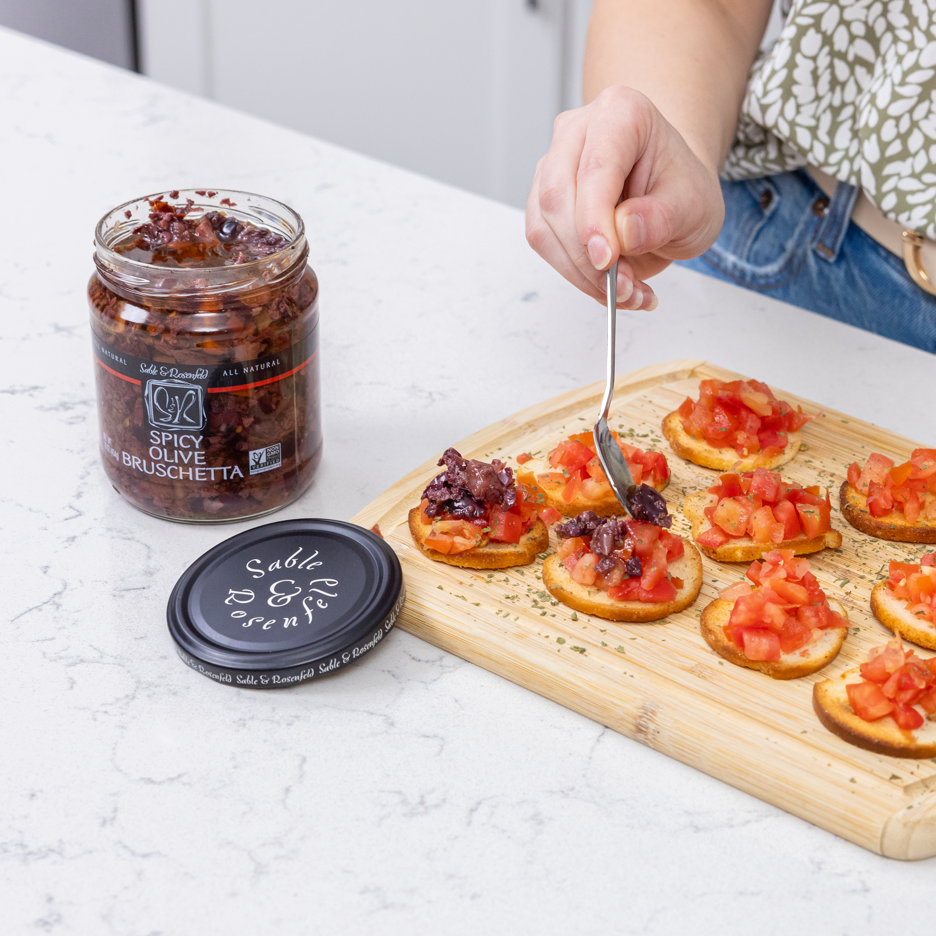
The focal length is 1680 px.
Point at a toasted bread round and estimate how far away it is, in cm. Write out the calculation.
Pixel: (623, 608)
Edge pixels: (550, 594), (700, 588)
Size in the image = √((700 − 550)² + (594 − 588)²) = 150 px
Real size ≈ 5.3 cm
Depth = focal length × real size ÷ size in the image = 1680 × 5.3 ÷ 150 = 59.4 cm
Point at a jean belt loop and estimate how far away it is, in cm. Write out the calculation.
Pixel: (836, 222)
Edge pixels: (824, 259), (847, 183)
Size in the image = √((847 − 824)² + (259 − 183)²) = 79 px
Real size ≈ 3.9 cm
Depth = focal length × real size ÷ size in the image = 1680 × 3.9 ÷ 79 = 82.9 cm
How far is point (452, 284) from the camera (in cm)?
83.4
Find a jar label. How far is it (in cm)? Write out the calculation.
Pixel: (198, 383)
Edge pixels: (100, 366), (314, 357)
Size in the image = √((314 − 100)² + (366 − 357)²) = 214 px
Real size ≈ 7.5 cm
Depth = focal length × real size ÷ size in the image = 1680 × 7.5 ÷ 214 = 58.9 cm
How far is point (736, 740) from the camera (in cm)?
53.9
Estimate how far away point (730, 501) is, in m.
0.632
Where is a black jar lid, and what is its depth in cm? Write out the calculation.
Pixel: (286, 602)
Edge pixels: (170, 632), (402, 572)
Size in the image = √((402 − 170)² + (632 − 572)²) = 240 px
Real size ≈ 8.2 cm
Depth = focal length × real size ÷ size in the image = 1680 × 8.2 ÷ 240 = 57.4 cm
